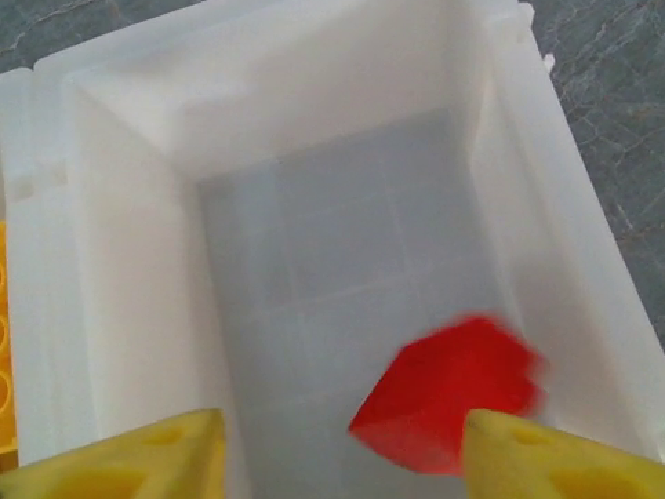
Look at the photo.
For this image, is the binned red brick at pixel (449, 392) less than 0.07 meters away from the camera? no
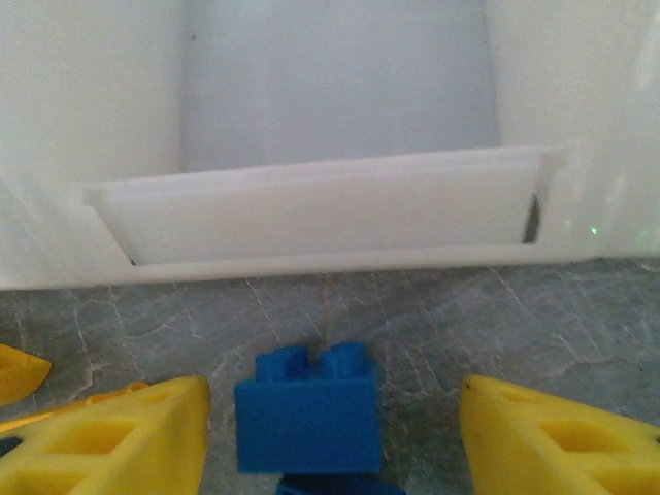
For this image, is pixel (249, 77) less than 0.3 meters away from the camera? yes
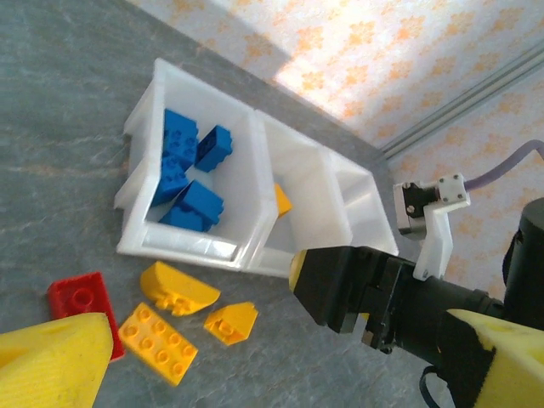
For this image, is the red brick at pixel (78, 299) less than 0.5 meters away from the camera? yes
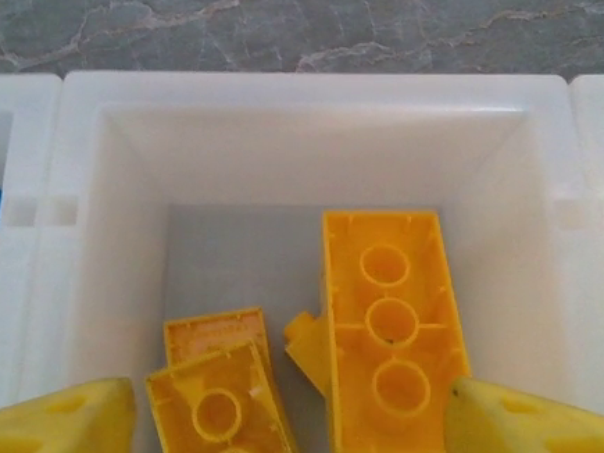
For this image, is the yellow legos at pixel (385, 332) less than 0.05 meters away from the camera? no
